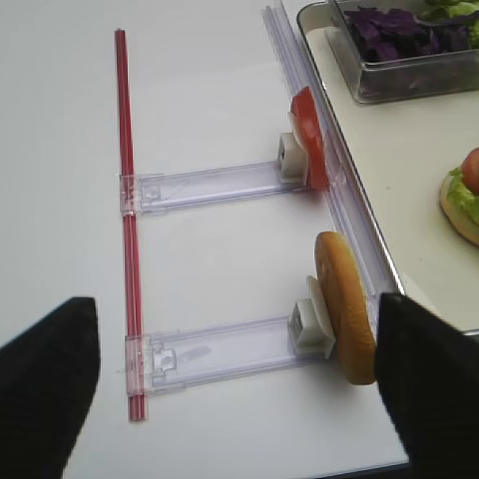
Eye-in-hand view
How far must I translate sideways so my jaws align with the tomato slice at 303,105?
56 mm right.
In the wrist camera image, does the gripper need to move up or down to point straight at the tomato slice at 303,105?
Up.
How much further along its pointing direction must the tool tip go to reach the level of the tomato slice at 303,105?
282 mm.
